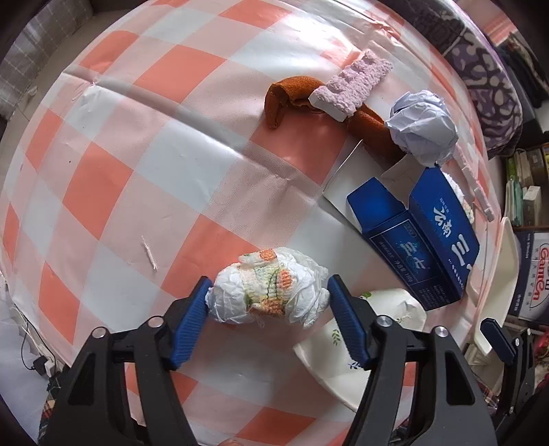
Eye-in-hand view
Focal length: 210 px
> Taking the blue carton at x=418, y=226 as the fixed target, in which direction, right or left, must the white tissue wad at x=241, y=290 travel within the frame?
Right
> is a 6 cm opening between the fingers too small for the white tissue wad?
No
